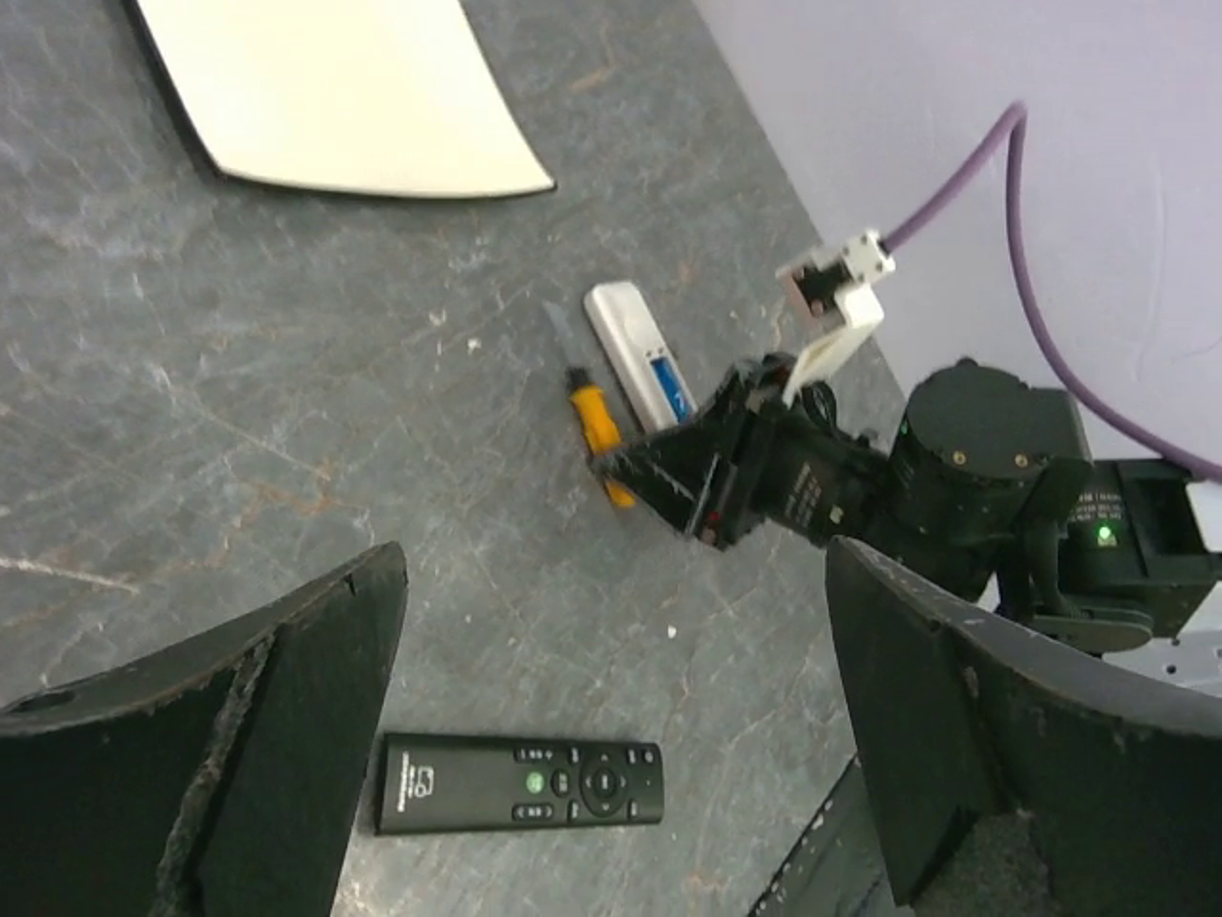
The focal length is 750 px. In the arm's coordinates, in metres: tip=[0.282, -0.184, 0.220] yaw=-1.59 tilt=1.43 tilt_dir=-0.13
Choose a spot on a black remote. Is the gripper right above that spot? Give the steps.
Black remote: at (443, 782)
Going straight down, the gripper lands at: (283, 720)
Gap right in the picture ≈ 0.065 m
Gap up in the picture ≈ -0.019 m
Picture right, in the arm's axes = (cos(yaw), sin(yaw)) = (cos(-1.59), sin(-1.59)) = (-0.019, -1.000)
Picture up, in the arm's axes = (-sin(yaw), cos(yaw)) = (1.000, -0.019)
Move = gap right * picture right + gap up * picture up = 0.065 * (-0.019, -1.000) + (-0.019) * (1.000, -0.019) = (-0.020, -0.065) m
Target = tip + move = (0.282, -0.184) + (-0.020, -0.065) = (0.262, -0.249) m
Distance to move = sqrt((-0.020)^2 + (-0.065)^2) = 0.068 m
Lined up (within 0.02 m)? 0.068 >= 0.02, so no
